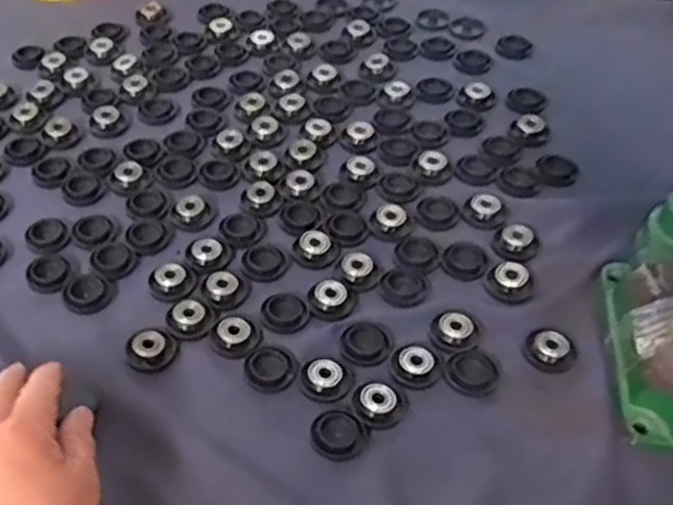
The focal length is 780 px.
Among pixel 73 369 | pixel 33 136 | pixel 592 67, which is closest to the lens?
pixel 73 369

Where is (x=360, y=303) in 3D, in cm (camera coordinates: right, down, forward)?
(1.4, 3.8, 54.8)

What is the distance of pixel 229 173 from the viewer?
629 millimetres

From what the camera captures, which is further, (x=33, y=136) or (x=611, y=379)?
(x=33, y=136)

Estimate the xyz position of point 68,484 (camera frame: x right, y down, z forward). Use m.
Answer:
(-0.135, 0.117, 0.366)

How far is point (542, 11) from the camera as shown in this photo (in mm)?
837

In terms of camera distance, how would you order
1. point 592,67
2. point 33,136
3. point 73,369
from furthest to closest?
point 592,67 → point 33,136 → point 73,369

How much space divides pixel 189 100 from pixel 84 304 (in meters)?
0.244

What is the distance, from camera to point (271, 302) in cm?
53.6

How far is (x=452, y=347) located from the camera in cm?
52.3

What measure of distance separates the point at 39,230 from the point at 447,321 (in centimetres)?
30.0

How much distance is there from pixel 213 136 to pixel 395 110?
0.161 meters

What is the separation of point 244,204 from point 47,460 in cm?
28.5

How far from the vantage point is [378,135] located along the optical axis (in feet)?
2.225

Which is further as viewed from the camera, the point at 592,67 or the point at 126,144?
the point at 592,67

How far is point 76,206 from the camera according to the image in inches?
23.15

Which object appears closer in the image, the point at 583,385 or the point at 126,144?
the point at 583,385

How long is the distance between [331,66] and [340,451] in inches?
15.20

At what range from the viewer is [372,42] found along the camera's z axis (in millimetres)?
776

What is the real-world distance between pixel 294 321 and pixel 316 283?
0.134ft

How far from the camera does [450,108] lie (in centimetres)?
70.8

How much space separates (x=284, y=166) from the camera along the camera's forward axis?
63.6 centimetres

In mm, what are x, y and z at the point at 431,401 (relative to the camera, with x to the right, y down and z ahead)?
(57, 95, 494)
